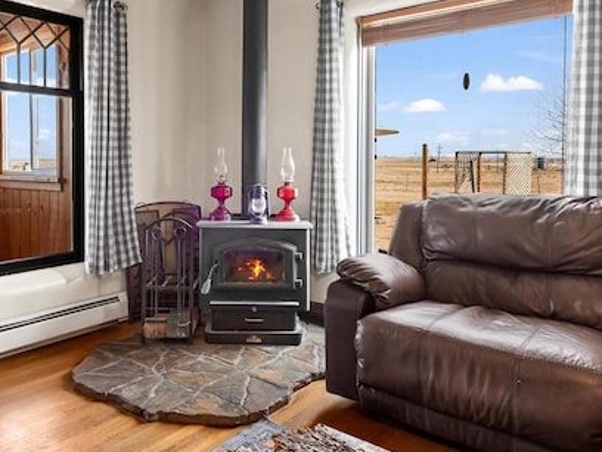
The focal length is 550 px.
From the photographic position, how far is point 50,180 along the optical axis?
4041 millimetres

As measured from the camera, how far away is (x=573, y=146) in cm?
302

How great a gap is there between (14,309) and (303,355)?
68.2 inches

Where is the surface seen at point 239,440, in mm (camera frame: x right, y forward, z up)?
(-255, 2261, -880)

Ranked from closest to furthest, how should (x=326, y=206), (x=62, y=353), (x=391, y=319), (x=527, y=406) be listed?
(x=527, y=406) < (x=391, y=319) < (x=62, y=353) < (x=326, y=206)

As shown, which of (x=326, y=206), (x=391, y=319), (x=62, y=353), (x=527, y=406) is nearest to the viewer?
(x=527, y=406)

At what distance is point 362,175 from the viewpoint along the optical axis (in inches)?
158

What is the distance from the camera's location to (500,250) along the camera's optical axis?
8.97ft

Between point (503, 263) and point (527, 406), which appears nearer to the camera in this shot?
point (527, 406)

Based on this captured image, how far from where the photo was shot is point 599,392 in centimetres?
193

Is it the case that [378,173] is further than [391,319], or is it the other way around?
[378,173]

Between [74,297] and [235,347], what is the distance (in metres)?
1.15

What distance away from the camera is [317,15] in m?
3.90

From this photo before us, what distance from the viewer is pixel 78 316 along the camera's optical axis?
3527mm

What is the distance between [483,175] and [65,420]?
9.11ft

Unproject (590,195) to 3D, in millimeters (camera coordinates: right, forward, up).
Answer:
(1449, 2935, 154)

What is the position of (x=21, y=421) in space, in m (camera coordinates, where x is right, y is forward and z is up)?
(-1.24, 2.35, -0.87)

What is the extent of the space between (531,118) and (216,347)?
7.64 feet

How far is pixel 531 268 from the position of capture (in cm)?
267

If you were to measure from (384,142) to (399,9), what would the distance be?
0.88 meters

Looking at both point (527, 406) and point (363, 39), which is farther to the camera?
point (363, 39)

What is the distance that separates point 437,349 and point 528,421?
15.4 inches

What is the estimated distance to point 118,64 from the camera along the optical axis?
3.68 meters
